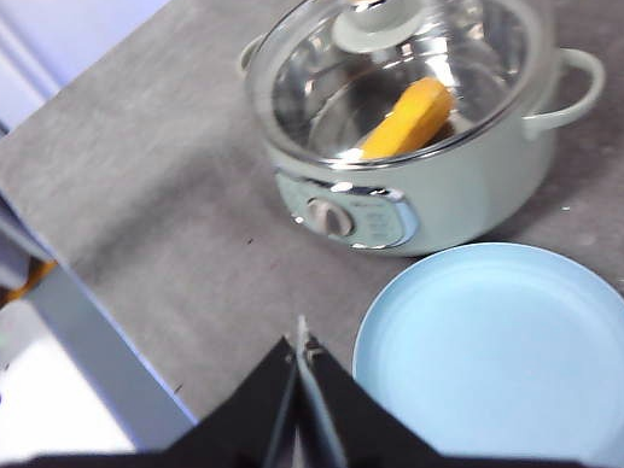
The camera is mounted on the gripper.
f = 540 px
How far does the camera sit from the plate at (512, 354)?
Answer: 40.6 centimeters
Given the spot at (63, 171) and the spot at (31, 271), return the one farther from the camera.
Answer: the spot at (31, 271)
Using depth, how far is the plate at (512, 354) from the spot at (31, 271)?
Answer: 162.1 centimeters
